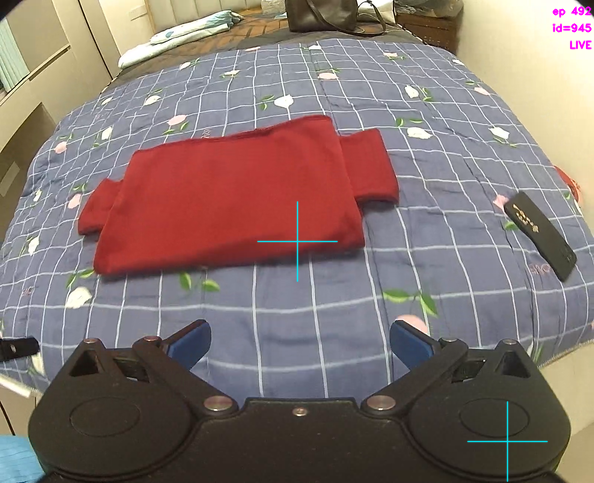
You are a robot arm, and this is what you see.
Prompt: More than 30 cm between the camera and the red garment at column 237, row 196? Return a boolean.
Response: true

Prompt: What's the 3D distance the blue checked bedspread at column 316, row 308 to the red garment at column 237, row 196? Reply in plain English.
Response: Looks like 19.9 cm.

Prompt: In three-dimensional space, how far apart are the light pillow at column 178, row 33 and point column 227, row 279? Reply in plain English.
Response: Somewhere around 142.5 cm.

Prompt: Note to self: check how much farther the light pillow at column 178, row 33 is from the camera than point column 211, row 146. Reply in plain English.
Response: 53.1 cm.

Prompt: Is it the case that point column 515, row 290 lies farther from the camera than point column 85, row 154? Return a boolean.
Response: false

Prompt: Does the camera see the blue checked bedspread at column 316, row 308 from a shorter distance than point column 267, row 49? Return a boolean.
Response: true

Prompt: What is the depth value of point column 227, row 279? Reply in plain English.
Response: 33.4 cm, roughly.

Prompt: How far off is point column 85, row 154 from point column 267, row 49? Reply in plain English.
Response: Roughly 62.2 cm in a straight line.

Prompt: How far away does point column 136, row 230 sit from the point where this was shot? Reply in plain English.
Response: Estimated at 37.3 cm.

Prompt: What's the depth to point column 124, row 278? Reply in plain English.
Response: About 35.2 cm from the camera.

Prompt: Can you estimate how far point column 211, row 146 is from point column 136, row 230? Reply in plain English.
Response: 19.0 cm

